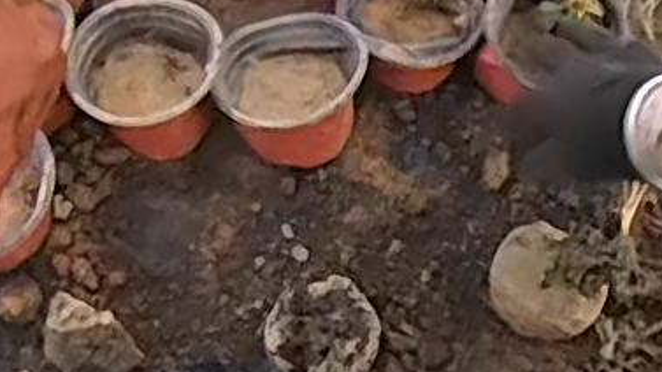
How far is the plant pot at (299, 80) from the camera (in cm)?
66.9
